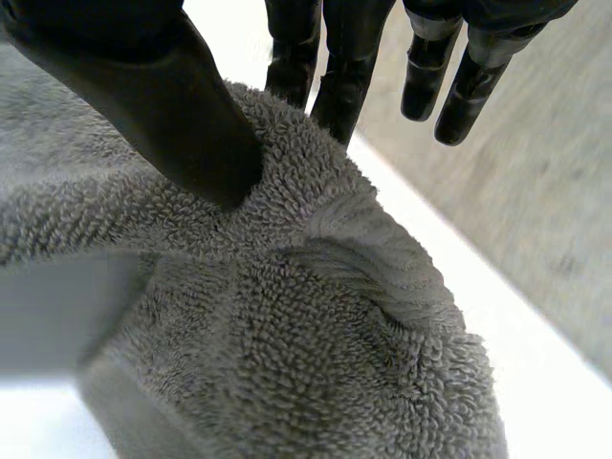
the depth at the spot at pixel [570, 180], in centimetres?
50 centimetres.
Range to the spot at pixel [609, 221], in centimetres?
47 centimetres.
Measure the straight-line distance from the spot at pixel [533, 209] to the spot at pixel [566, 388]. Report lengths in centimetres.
24 centimetres.
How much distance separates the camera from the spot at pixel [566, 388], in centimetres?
40 centimetres.
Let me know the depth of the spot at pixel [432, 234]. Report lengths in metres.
0.54 metres.
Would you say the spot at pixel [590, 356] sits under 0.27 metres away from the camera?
No.
